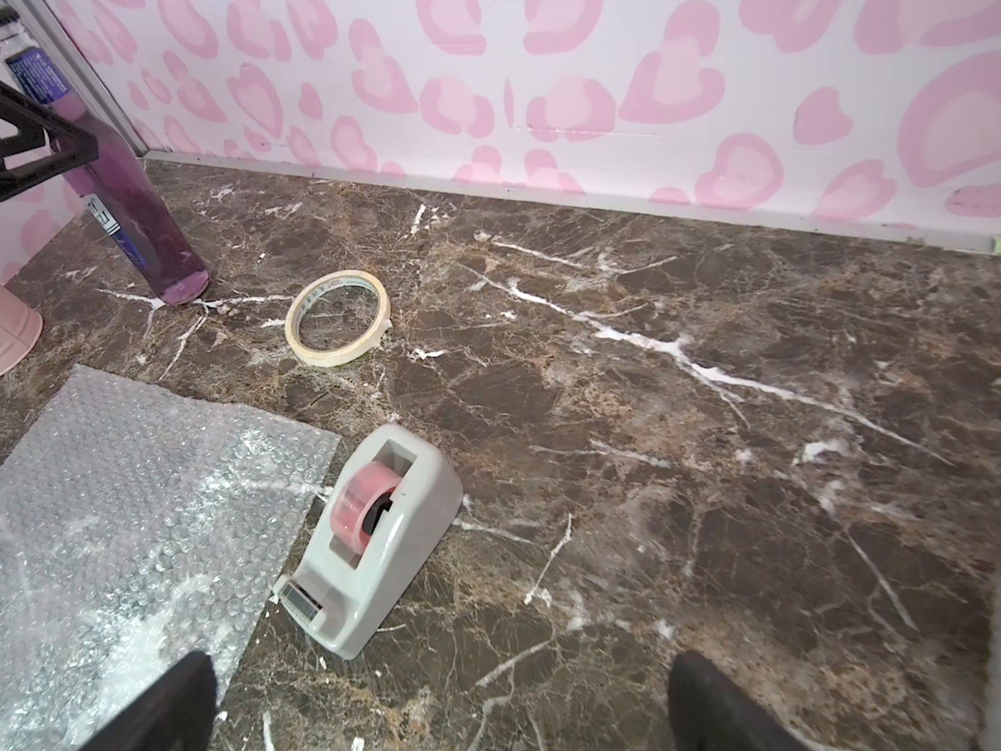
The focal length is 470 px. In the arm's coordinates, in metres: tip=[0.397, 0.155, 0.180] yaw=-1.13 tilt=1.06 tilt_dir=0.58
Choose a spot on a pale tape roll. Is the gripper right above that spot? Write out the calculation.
Pale tape roll: at (356, 278)
Where the gripper would land: (518, 713)
Error right in the picture ≈ -0.116 m
Error up in the picture ≈ 0.306 m
Picture right, in the arm's axes = (cos(yaw), sin(yaw)) = (cos(-1.13), sin(-1.13)) = (0.427, -0.904)
Picture up, in the arm's axes = (-sin(yaw), cos(yaw)) = (0.904, 0.427)
Move = error right × picture right + error up × picture up = -0.116 × (0.427, -0.904) + 0.306 × (0.904, 0.427) = (0.227, 0.236) m
New position = tip + move = (0.397, 0.155) + (0.227, 0.236) = (0.624, 0.391) m
Distance to move = √(0.227² + 0.236²) = 0.327 m
Lined up (within 0.02 m)? 0.327 ≥ 0.02, so no
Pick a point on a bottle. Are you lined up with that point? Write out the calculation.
Bottle: at (126, 206)
Where the gripper would land: (518, 713)
Error right in the picture ≈ -0.277 m
Error up in the picture ≈ 0.320 m
Picture right, in the arm's axes = (cos(yaw), sin(yaw)) = (cos(-1.13), sin(-1.13)) = (0.427, -0.904)
Picture up, in the arm's axes = (-sin(yaw), cos(yaw)) = (0.904, 0.427)
Move = error right × picture right + error up × picture up = -0.277 × (0.427, -0.904) + 0.320 × (0.904, 0.427) = (0.171, 0.387) m
New position = tip + move = (0.397, 0.155) + (0.171, 0.387) = (0.568, 0.542) m
Distance to move = √(0.171² + 0.387²) = 0.423 m
Lined up (within 0.02 m)? 0.423 ≥ 0.02, so no
